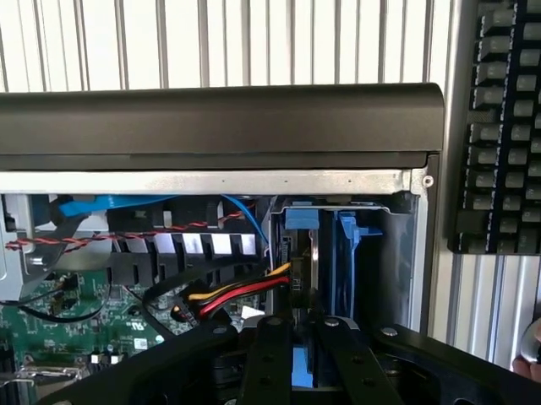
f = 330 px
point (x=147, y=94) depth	0.151 metres.
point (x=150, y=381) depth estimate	0.078 metres.
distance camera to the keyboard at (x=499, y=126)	0.266 metres.
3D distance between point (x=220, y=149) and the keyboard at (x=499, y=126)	0.242 metres.
